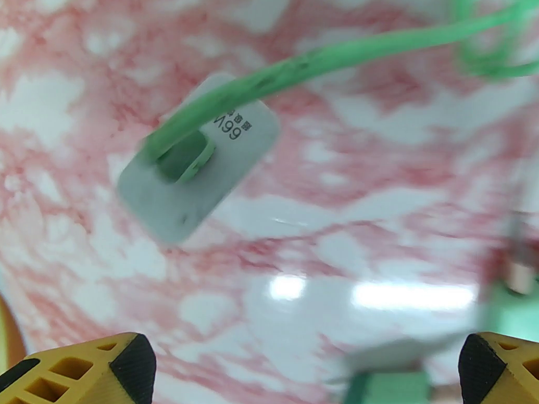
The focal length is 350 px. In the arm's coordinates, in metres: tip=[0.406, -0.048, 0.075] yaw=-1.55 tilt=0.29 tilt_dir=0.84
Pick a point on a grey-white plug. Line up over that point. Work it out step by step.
Grey-white plug: at (197, 179)
Spot straight below the gripper: (318, 245)
Error right in the picture ≈ -0.027 m
Error up in the picture ≈ 0.045 m
Picture right, in the arm's axes = (cos(yaw), sin(yaw)) = (cos(-1.55), sin(-1.55)) = (0.021, -1.000)
Picture up, in the arm's axes = (-sin(yaw), cos(yaw)) = (1.000, 0.021)
Move = error right × picture right + error up × picture up = -0.027 × (0.021, -1.000) + 0.045 × (1.000, 0.021) = (0.044, 0.028) m
Target = tip + move = (0.406, -0.048) + (0.044, 0.028) = (0.450, -0.020) m
Length of the move = √(0.044² + 0.028²) = 0.052 m
Already lined up (within 0.02 m)? 0.052 ≥ 0.02, so no
